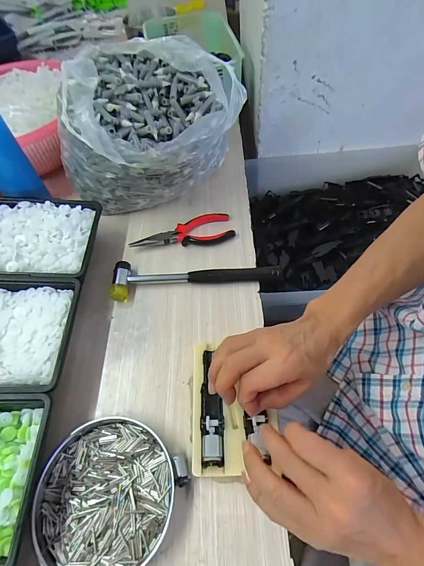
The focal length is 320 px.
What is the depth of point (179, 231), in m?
0.49
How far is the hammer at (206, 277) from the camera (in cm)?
46.2
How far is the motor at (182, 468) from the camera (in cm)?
32.4
